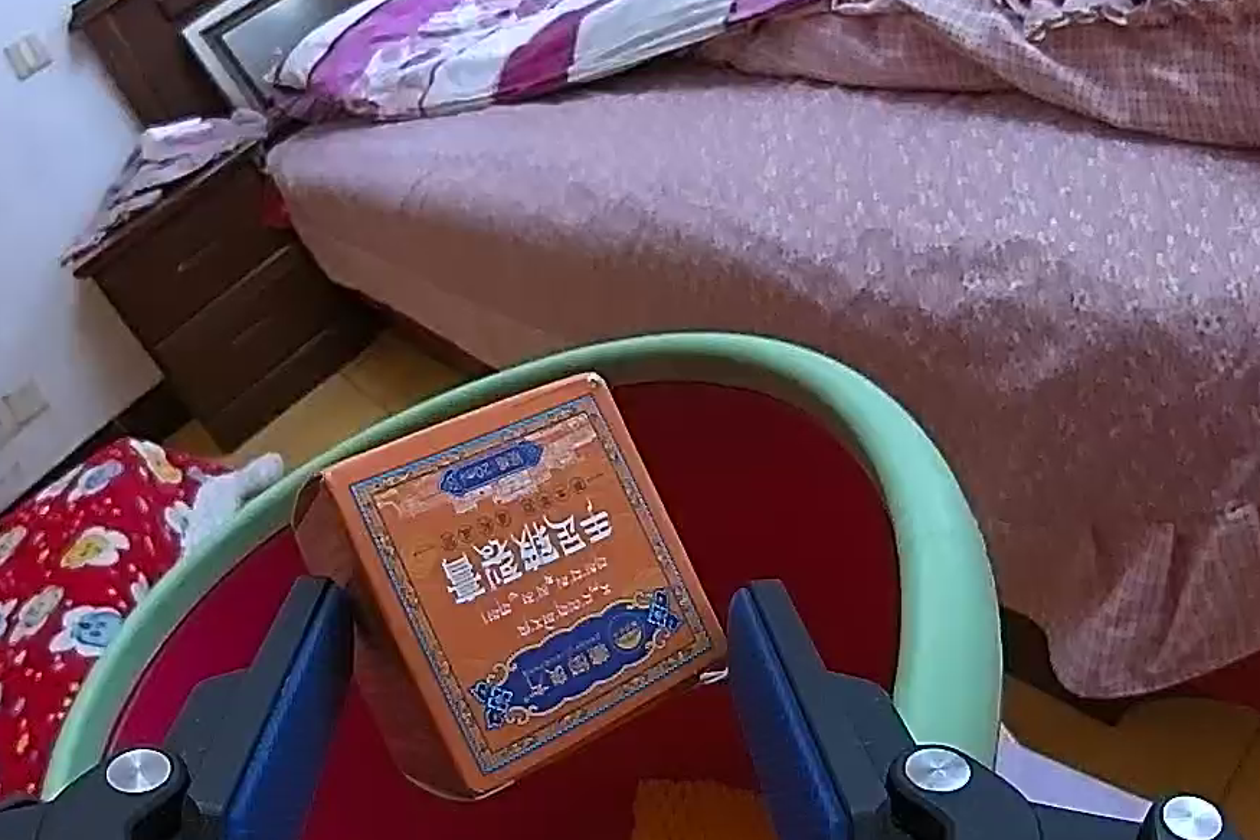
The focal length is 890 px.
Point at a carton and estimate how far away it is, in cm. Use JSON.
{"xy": [514, 568], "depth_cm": 11.3}
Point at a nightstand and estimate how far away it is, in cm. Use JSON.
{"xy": [226, 301], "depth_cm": 173.5}
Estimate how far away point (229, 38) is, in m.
1.821
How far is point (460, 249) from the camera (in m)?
1.034
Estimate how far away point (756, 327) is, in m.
0.617
